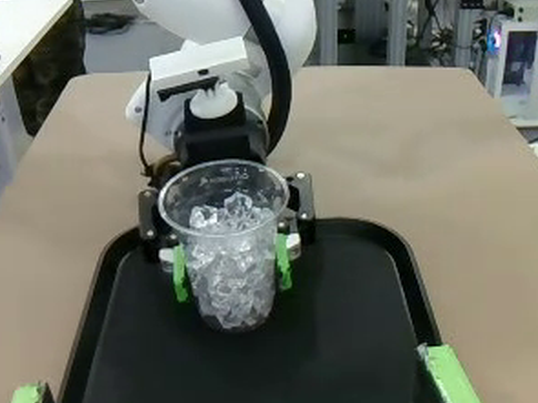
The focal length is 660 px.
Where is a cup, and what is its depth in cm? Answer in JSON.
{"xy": [221, 206], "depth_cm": 48.1}
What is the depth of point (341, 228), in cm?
58.3
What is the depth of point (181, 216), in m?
0.467
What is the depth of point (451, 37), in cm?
261.0
